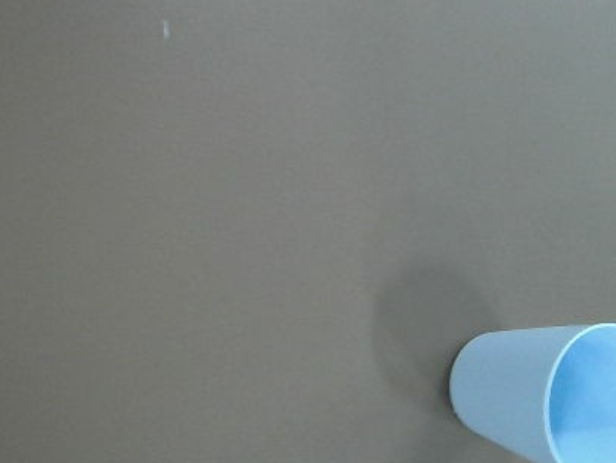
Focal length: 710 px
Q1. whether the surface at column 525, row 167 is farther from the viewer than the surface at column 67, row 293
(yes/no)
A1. yes

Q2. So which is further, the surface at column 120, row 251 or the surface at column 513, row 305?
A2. surface at column 513, row 305

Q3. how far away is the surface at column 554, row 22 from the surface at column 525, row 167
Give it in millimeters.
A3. 97

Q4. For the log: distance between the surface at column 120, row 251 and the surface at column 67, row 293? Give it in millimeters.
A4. 30

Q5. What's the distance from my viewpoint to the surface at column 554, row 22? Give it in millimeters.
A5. 452

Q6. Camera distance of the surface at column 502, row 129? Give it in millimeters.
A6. 427

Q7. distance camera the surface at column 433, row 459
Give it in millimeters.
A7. 389

